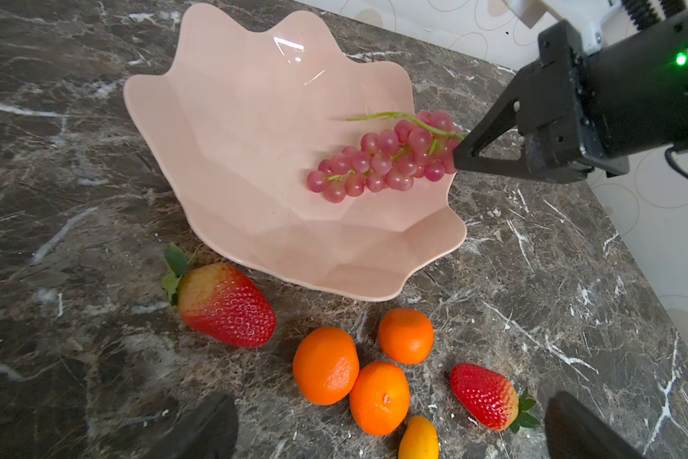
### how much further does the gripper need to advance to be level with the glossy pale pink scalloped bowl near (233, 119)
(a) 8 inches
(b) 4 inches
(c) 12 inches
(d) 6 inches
a

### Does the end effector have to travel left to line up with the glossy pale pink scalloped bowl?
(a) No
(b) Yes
b

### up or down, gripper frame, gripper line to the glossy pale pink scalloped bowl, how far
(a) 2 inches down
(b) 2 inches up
b

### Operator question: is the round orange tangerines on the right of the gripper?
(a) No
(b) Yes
a

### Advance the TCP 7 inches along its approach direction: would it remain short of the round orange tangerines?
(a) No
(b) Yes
a

